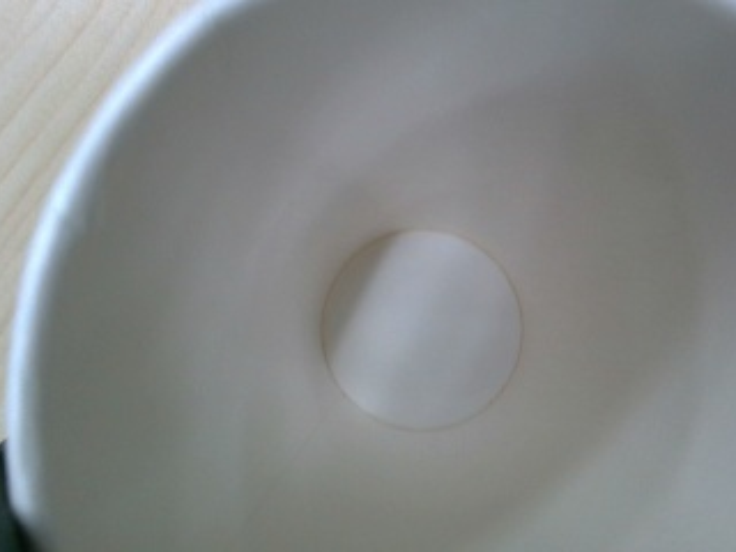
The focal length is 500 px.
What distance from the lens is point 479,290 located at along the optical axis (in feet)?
0.434

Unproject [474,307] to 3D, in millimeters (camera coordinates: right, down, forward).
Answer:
(29, 8, 132)

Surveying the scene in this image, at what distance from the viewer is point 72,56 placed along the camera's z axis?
0.158 metres

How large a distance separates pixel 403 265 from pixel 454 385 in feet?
0.112

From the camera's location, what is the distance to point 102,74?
158mm

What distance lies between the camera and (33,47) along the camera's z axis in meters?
0.159

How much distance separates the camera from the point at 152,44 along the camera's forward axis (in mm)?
158

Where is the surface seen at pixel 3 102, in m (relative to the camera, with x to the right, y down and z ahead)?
(-0.113, -0.054, 0.158)

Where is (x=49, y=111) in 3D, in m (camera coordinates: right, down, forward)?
(-0.099, -0.051, 0.158)

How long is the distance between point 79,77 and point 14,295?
0.070 m

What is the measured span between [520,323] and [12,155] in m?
0.160

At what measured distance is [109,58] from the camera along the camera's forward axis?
15.8cm

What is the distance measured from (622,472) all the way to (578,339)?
2.6cm

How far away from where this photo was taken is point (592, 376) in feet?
0.296

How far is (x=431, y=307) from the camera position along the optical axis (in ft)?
0.439

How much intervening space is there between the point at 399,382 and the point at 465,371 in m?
0.018

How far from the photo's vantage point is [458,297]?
0.133m
